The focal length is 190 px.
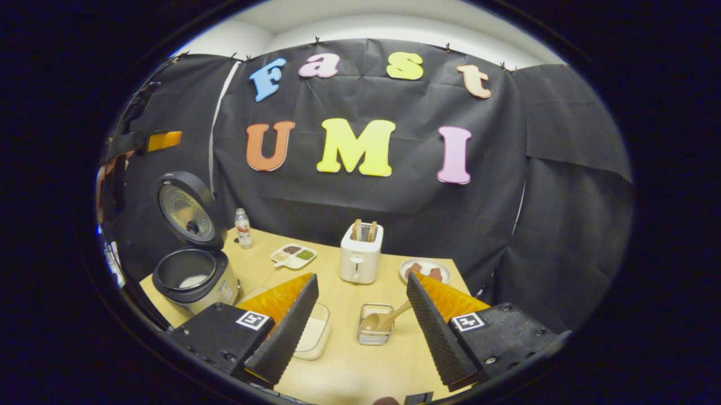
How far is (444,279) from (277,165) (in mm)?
981

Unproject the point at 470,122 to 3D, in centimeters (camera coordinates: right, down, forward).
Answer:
(53.8, -47.7, 71.0)

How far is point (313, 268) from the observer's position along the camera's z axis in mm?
632

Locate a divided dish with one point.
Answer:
(292,256)

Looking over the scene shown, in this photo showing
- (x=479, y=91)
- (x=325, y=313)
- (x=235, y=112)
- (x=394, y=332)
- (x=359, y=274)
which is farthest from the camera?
(x=235, y=112)

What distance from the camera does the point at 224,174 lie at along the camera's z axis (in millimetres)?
879

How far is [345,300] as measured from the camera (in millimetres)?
473

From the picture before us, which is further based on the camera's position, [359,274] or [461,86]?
[461,86]

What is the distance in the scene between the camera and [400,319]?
0.40 m

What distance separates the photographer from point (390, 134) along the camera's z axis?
81.3 cm

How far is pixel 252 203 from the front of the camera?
911 mm

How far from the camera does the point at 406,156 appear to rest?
0.82 meters

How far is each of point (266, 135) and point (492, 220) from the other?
1.32 metres

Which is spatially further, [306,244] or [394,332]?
[306,244]

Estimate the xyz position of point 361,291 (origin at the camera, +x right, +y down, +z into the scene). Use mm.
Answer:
(-7, 308, 524)

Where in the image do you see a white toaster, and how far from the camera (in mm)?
(360,259), 533 mm

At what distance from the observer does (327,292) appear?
50.5 centimetres

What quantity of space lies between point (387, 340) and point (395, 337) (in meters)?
0.02

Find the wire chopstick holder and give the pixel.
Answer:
(375, 336)

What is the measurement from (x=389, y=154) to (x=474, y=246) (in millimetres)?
699

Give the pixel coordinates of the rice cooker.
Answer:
(194, 278)

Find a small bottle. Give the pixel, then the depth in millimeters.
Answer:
[243, 228], 652 millimeters
